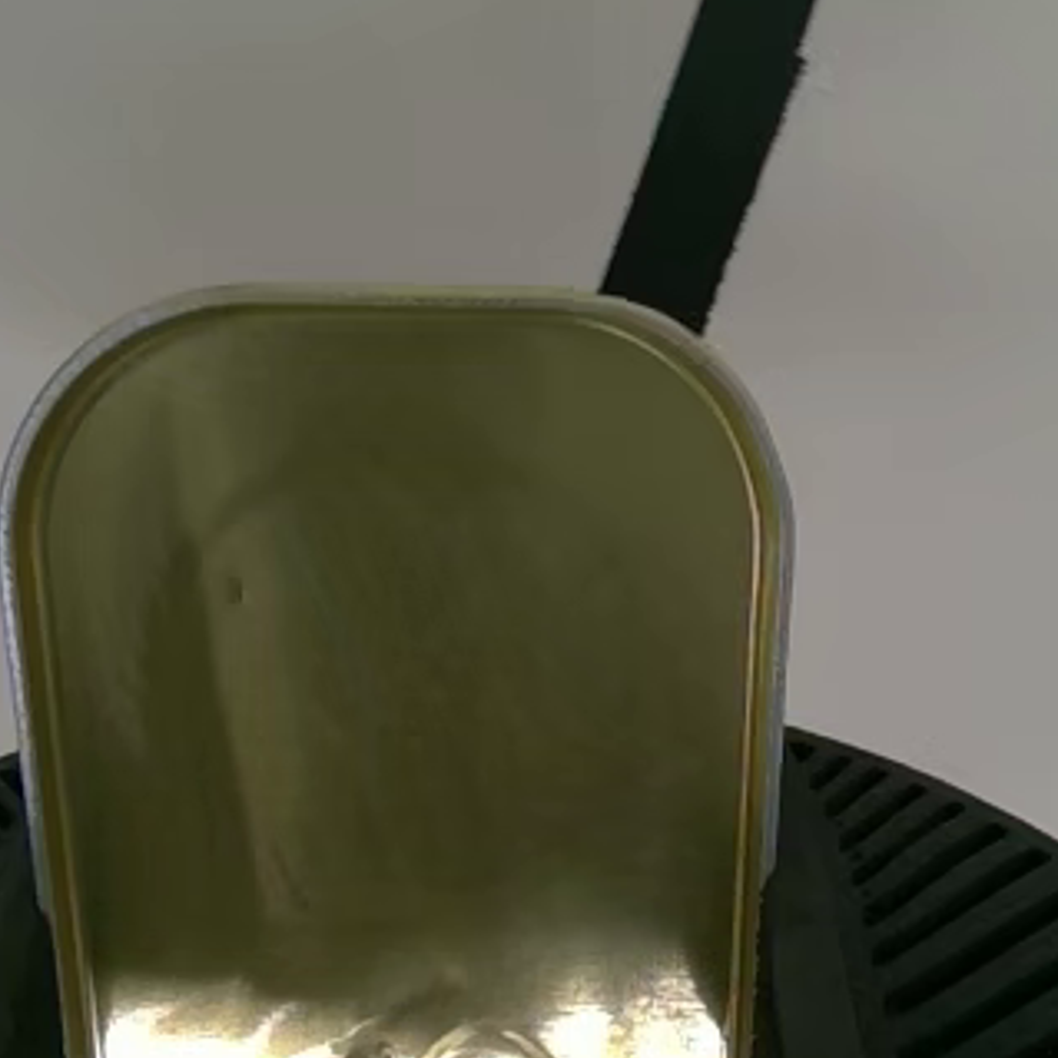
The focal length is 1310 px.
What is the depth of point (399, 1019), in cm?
9.8
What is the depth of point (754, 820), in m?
0.10
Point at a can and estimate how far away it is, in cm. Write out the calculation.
Location: (399, 582)
Endpoints: (38, 882), (761, 882)
Size in the image = 761 - 38 = 723 px
Physical size ≈ 5.3 cm
Distance = focal length × physical size / size in the image = 1310 × 5.3 / 723 = 9.6 cm
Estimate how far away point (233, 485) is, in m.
0.09
